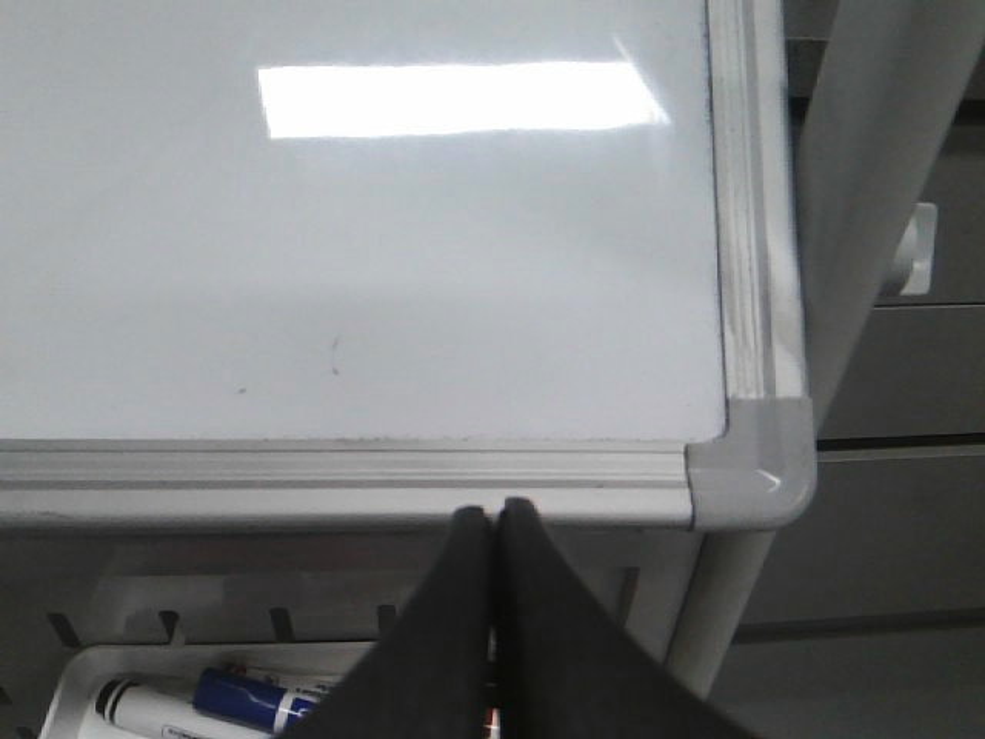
Operator: gripper pushed 100mm where it points... still short of the blue-capped marker near <233, 702>?
Robot: Yep
Operator: gripper pushed 200mm where it points... still short of the white tray near <93, 678>?
Robot: Nope
Operator: lateral offset of the white tray near <93, 678> from the end effector's fingertips. (in millimetres)
Robot: Left 159mm
Operator: To aim straight at the white tray near <93, 678>, how far up or down in the gripper frame should the gripper travel, in millimetres?
Robot: Down 155mm
Operator: How do I reposition the tool tip sideways and up or down so it's aimed at the blue-capped marker near <233, 702>, in millimetres?
Robot: Left 101mm and down 158mm
